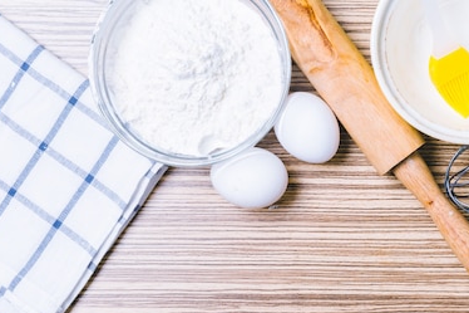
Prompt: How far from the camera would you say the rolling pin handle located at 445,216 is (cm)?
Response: 71.2 cm.

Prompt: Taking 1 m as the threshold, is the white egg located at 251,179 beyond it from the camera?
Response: Nope.

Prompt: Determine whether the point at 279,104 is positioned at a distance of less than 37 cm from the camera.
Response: Nope.

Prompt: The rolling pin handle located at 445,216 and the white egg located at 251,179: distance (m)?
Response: 0.144 m.

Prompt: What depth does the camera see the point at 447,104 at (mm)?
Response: 719 mm.

